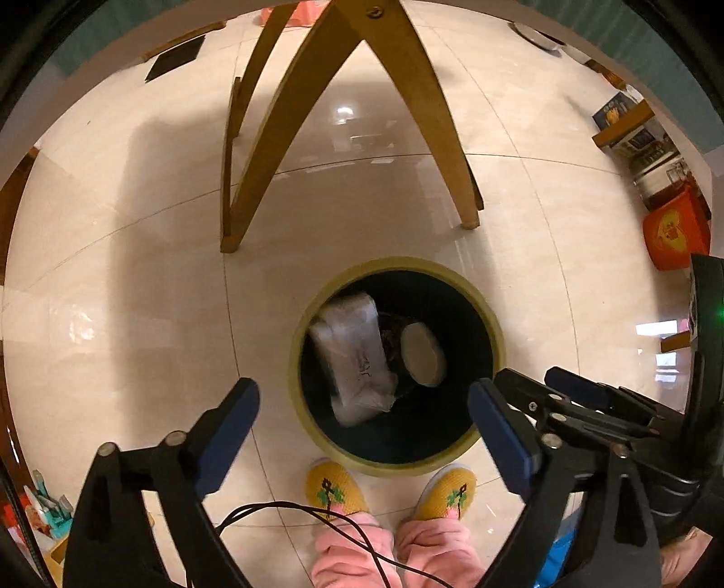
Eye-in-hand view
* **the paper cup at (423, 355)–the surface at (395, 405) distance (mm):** 121
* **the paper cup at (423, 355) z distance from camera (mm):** 400
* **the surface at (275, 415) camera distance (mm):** 490
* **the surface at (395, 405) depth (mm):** 461
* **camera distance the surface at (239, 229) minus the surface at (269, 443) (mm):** -79
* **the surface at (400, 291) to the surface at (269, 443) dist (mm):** 391
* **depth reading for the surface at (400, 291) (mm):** 368
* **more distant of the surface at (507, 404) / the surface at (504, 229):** surface at (504, 229)
